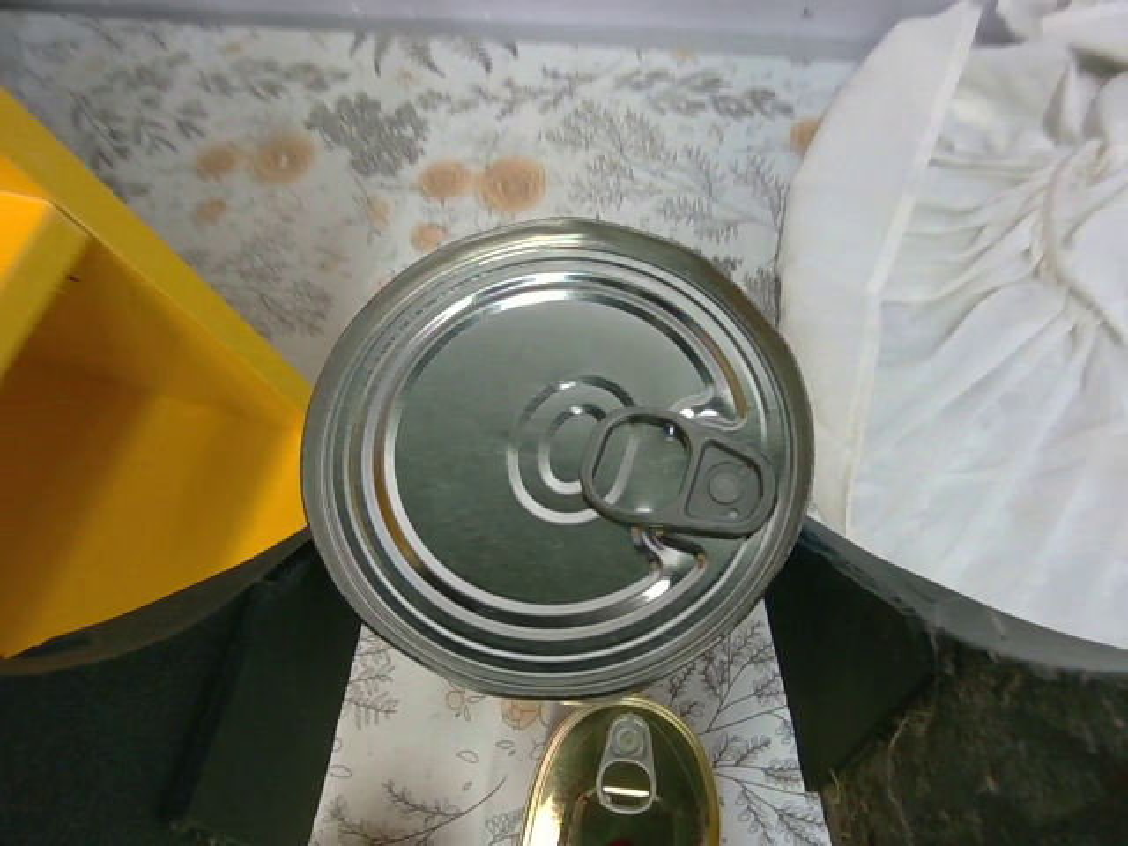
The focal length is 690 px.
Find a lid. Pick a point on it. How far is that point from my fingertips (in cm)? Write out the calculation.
Where the fingertips would meet: pixel (567, 517), depth ≈ 14.9 cm
Lid: pixel (557, 445), depth ≈ 10.3 cm
Ahead = object depth - fingertip depth = 10.3 - 14.9 = -4.6 cm
Right of the fingertips ≈ -0.1 cm
Down from the fingertips ≈ -1.6 cm
Total distance = sqrt(ahead^2 + right^2 + down^2) = sqrt((-4.6)^2 + (-0.1)^2 + (-1.6)^2) = 4.9 cm
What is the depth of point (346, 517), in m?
0.101
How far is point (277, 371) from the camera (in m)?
0.270
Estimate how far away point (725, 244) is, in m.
0.370
